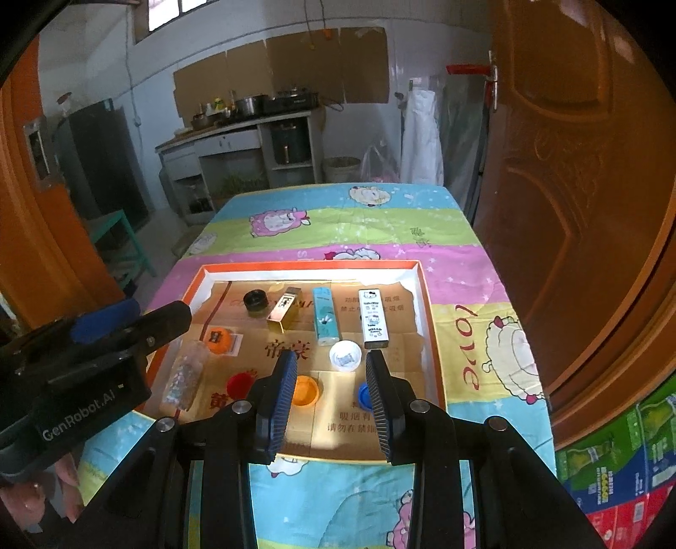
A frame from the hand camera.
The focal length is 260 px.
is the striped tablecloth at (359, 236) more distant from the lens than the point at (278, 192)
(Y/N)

N

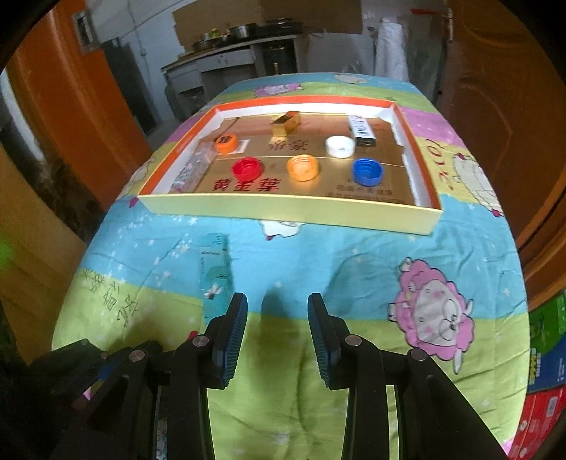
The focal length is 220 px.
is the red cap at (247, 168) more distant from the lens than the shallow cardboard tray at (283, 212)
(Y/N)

Y

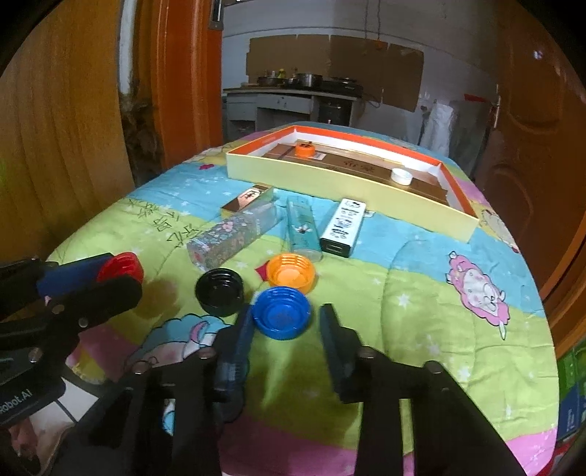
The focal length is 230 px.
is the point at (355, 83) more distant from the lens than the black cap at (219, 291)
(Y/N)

Y

